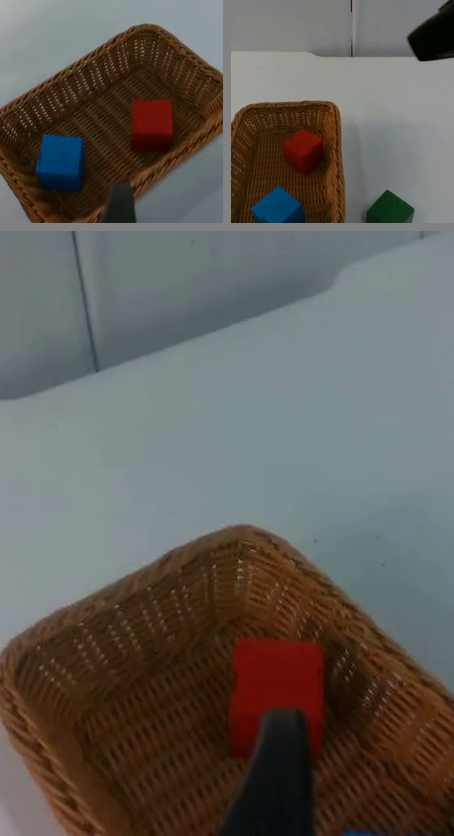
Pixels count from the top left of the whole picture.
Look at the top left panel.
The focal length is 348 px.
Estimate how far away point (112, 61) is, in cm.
51.0
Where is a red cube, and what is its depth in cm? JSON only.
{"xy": [151, 124], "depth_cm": 42.7}
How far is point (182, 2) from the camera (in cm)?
62.0
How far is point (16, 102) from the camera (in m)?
0.452
